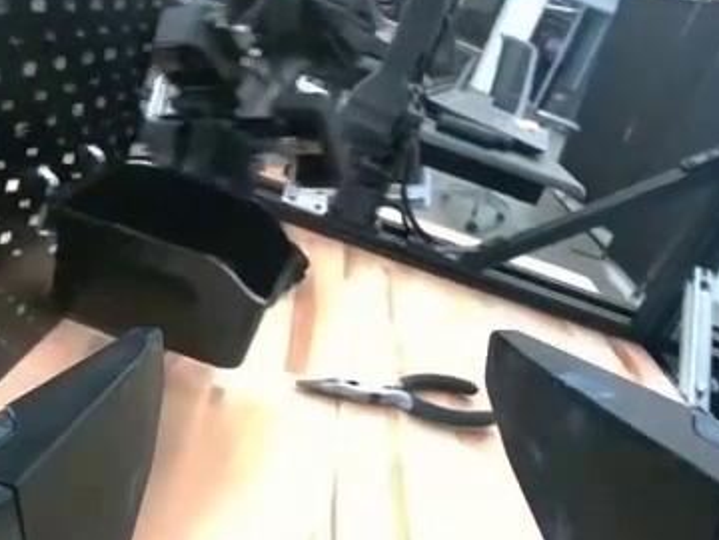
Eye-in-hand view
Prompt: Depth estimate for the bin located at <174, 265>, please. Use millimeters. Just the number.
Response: 279

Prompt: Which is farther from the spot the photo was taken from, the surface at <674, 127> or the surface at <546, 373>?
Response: surface at <674, 127>

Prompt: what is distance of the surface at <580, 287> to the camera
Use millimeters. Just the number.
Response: 838

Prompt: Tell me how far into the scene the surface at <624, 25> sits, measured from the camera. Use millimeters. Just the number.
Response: 4530

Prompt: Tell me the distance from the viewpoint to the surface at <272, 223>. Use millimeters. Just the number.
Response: 357

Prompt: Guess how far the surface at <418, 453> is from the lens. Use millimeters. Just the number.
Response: 444

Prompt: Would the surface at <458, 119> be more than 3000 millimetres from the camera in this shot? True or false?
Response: false

